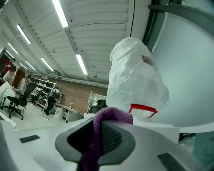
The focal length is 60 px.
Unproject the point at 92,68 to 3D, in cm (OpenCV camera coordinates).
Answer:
(-68.8, -84.8, 299.7)

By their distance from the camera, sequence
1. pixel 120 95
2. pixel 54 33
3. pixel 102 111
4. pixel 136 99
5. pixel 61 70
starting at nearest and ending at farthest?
1. pixel 102 111
2. pixel 136 99
3. pixel 120 95
4. pixel 54 33
5. pixel 61 70

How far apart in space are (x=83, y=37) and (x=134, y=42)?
2099 mm

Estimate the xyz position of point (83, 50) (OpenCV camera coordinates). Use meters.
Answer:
(-0.838, -1.337, 2.109)

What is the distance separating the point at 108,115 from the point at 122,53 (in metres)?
0.286

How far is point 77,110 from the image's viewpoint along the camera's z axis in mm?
3067

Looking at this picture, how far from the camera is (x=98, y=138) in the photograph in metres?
0.089

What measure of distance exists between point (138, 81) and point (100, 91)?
346.3 cm

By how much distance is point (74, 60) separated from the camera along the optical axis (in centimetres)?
262.6

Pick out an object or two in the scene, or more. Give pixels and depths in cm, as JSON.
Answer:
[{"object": "cloth", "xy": [97, 132], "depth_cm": 9.0}]

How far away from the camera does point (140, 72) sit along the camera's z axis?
0.220 m

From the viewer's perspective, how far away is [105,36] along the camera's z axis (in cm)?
158.8

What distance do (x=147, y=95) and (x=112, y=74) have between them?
16.7 centimetres

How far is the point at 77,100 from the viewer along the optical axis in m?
3.330

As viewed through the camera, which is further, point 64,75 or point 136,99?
point 64,75

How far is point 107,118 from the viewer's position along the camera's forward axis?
0.311ft

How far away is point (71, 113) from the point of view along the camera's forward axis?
3.673ft

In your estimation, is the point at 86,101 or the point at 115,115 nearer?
the point at 115,115
